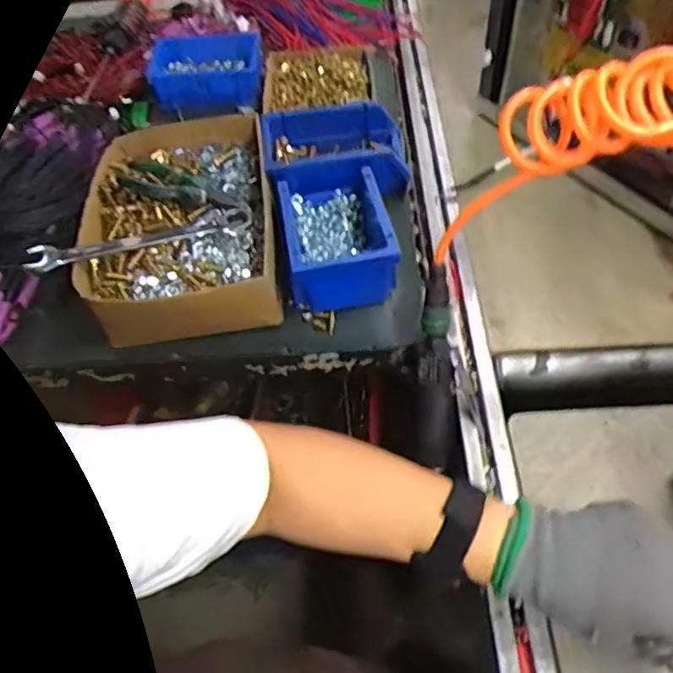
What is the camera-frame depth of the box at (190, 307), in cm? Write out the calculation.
Edge pixels: (178, 122), (178, 340)
Actual span across the view: about 22.8 cm
Span in the image = 340 - 122 = 218 px
Focal length: about 610 px
Depth = focal length * actual span / span in the image = 610 * 22.8 / 218 = 63.8 cm
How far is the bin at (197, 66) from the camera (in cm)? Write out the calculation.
Edge pixels: (146, 76), (262, 68)
Actual span across the view: about 15.8 cm
Span in the image = sqrt((262 - 146)^2 + (76 - 68)^2) = 116 px
Depth = focal length * actual span / span in the image = 610 * 15.8 / 116 = 83.1 cm
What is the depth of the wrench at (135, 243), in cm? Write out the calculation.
Edge pixels: (24, 263), (251, 214)
Actual span across the view: about 22.8 cm
Span in the image = sqrt((251 - 24)^2 + (263 - 214)^2) = 232 px
Depth = focal length * actual span / span in the image = 610 * 22.8 / 232 = 59.9 cm
